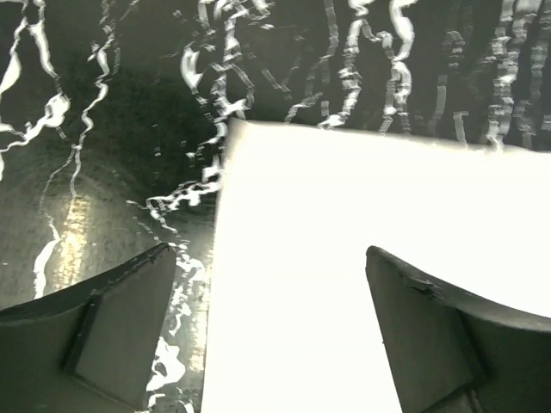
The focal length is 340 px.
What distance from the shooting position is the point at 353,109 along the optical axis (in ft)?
0.908

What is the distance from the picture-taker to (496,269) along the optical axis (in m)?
0.371

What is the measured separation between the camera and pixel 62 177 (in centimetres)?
21.1

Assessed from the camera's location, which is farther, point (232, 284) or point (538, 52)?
point (538, 52)

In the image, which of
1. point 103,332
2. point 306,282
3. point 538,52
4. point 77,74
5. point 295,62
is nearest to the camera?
point 103,332

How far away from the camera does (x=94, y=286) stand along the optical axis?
0.092 m

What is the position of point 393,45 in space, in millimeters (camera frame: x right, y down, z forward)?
(98, -139, 281)

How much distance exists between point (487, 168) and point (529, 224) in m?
0.100

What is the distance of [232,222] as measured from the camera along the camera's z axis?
0.255 meters

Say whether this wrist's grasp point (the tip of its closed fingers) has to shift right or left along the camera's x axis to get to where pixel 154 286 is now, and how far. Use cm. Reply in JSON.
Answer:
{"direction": "left", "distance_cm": 4.3}

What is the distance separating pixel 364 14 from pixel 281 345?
282mm

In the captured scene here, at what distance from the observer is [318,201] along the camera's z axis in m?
0.278

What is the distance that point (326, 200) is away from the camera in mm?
280

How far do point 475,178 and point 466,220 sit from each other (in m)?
0.044

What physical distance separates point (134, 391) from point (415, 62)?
312mm

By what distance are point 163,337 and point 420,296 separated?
0.694ft

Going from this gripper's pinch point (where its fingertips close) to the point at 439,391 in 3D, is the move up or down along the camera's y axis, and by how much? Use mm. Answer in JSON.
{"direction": "down", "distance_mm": 27}

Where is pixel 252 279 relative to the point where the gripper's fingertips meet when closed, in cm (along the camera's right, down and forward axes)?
(-1.7, 3.6, 11.8)

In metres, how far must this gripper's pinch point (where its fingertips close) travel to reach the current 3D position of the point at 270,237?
0.119

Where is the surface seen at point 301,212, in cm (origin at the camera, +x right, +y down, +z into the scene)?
(2.0, 0.2, 27.4)

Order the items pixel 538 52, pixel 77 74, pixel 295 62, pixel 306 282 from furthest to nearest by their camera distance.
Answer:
pixel 538 52 → pixel 306 282 → pixel 295 62 → pixel 77 74

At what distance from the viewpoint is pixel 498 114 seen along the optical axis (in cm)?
33.5

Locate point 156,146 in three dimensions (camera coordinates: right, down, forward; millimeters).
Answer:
(-82, -43, 228)

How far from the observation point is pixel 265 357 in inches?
11.12

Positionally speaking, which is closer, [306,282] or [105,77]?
[105,77]

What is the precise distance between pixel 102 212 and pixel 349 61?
0.218 m
